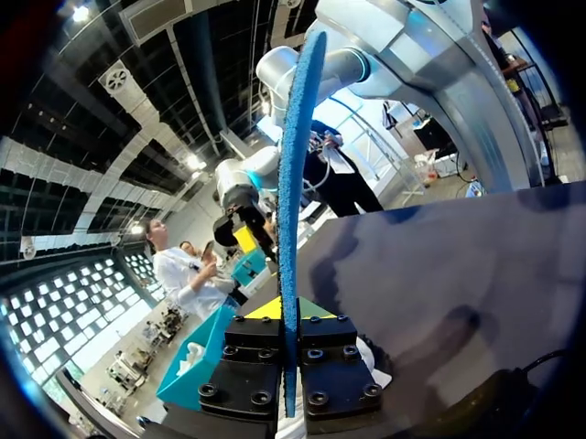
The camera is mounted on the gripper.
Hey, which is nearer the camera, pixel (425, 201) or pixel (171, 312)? Pixel (425, 201) is closest.
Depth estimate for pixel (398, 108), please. Somewhere near 2.12 m.
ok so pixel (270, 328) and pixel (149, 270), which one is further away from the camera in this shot pixel (149, 270)
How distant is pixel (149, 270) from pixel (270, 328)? It's about 9.32 m.
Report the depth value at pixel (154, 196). Somewhere near 6.05 m.
